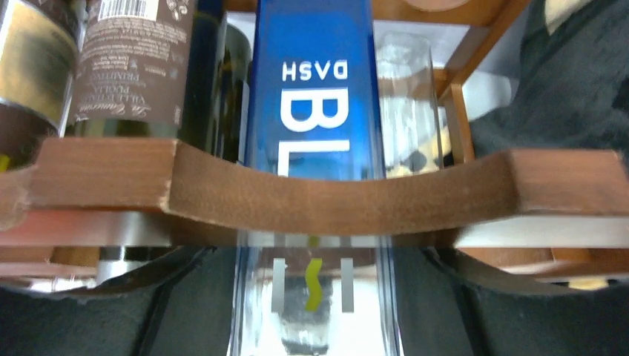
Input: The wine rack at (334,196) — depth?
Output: 8.5 cm
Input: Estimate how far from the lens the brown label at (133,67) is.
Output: 14.9 cm
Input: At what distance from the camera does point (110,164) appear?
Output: 6.1 cm
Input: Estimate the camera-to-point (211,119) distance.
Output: 17.9 cm
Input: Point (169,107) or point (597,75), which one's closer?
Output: point (169,107)
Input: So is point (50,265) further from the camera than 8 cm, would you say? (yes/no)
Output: yes
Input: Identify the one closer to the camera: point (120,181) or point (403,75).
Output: point (120,181)
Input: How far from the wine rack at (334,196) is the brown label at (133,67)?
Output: 12.5 cm
